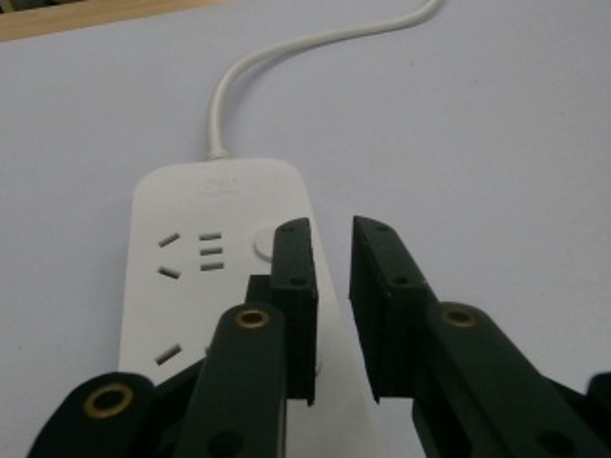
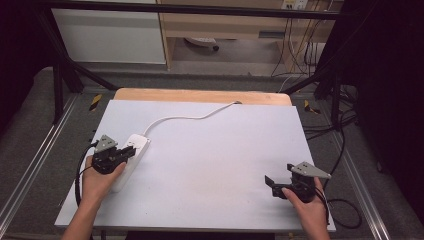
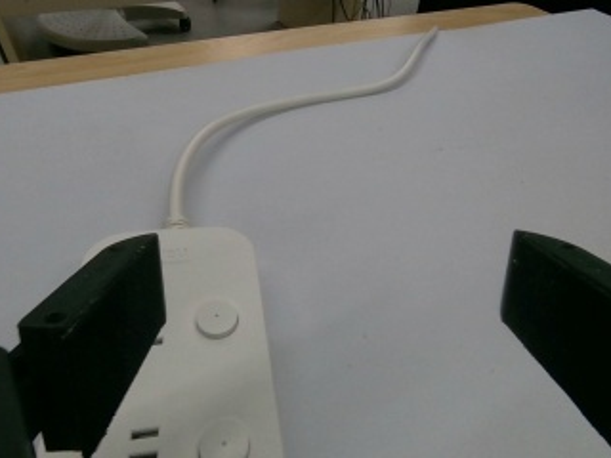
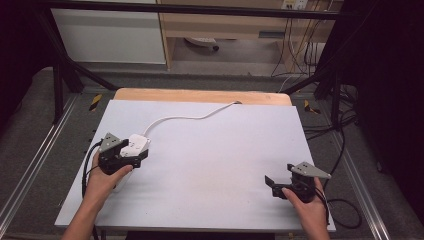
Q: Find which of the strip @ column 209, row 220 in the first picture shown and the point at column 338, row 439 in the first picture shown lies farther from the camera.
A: the strip @ column 209, row 220 in the first picture shown
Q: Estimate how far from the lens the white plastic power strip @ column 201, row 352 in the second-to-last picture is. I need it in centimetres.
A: 13.5 centimeters
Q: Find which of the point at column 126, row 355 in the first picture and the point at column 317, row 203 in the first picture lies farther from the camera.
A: the point at column 317, row 203 in the first picture
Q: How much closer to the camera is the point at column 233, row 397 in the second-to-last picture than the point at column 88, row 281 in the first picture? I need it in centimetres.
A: 3.8 centimeters
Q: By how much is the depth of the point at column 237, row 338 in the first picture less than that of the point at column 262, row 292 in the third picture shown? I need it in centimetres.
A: 12.6 centimeters
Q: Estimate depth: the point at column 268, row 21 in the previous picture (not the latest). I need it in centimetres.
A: 205.5 centimeters
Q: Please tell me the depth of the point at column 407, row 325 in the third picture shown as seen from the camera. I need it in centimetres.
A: 18.8 centimeters
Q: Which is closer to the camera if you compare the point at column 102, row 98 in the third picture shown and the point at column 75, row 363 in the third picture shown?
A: the point at column 75, row 363 in the third picture shown
